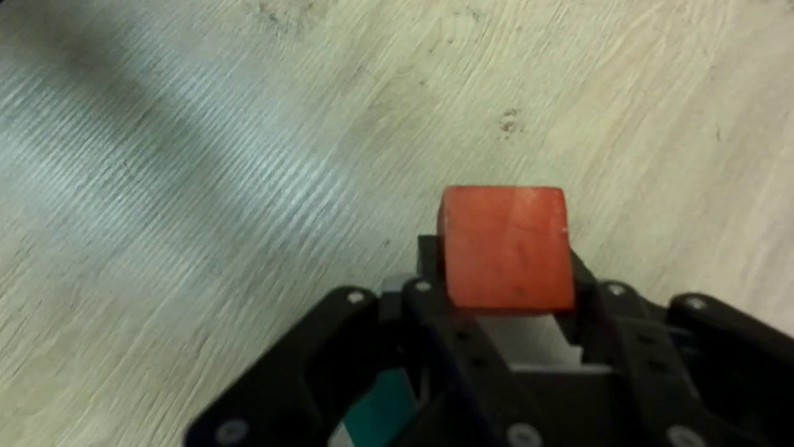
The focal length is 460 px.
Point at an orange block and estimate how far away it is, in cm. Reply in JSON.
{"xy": [503, 222], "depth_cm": 14.3}
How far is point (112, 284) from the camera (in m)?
0.267
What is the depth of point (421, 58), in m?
0.312
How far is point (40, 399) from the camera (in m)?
0.254
